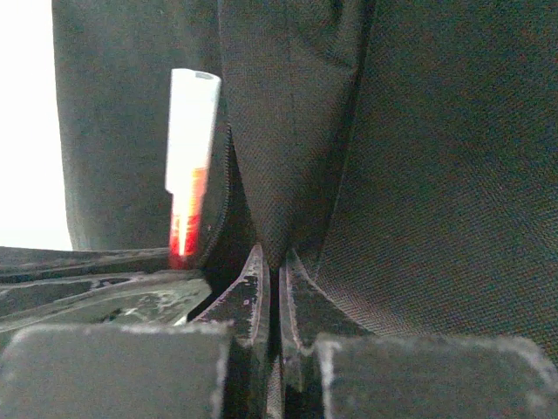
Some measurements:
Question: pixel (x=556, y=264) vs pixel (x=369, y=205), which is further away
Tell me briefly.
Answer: Pixel (x=369, y=205) is the more distant one.

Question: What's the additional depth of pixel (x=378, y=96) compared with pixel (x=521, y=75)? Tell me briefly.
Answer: Approximately 2.5 cm.

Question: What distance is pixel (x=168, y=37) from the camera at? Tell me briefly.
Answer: It's 19.5 cm away.

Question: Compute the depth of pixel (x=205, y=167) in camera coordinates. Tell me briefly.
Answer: Looks like 12.6 cm.

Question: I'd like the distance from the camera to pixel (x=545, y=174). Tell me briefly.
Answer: About 10.2 cm.

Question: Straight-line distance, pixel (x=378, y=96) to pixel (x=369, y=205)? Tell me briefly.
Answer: roughly 3.8 cm

